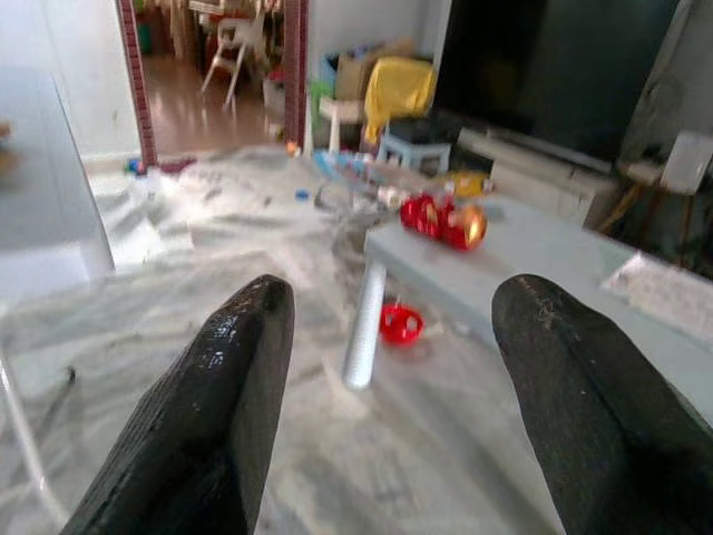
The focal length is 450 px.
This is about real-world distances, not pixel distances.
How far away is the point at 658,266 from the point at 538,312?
1119mm

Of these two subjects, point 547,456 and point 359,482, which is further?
point 359,482

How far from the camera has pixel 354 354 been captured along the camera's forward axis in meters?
1.181

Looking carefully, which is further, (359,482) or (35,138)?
(359,482)

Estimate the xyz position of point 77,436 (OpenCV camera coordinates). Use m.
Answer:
(-0.650, 0.403, 1.050)

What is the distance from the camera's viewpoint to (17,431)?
781 millimetres

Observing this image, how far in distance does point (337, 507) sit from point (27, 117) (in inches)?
36.12

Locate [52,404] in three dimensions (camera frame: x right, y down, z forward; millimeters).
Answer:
(-753, 350, 1119)

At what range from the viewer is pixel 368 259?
1.053 m

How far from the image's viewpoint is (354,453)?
1.074 metres

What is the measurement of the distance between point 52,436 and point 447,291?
96.4cm

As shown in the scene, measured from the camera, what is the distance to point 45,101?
30.94 inches

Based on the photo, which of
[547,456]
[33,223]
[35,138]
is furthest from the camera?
[35,138]

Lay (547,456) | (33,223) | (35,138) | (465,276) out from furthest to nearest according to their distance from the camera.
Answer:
1. (465,276)
2. (35,138)
3. (33,223)
4. (547,456)

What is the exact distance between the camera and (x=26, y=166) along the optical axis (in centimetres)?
52.8

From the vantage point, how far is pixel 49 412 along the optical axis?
109.9 cm

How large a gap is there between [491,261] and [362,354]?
42.2cm

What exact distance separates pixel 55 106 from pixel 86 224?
48.2 cm

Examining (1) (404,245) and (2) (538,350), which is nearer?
(2) (538,350)

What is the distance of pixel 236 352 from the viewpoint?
0.067 metres

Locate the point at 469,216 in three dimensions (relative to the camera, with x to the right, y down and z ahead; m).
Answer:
(0.233, -0.095, 0.942)

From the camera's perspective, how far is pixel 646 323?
0.823m
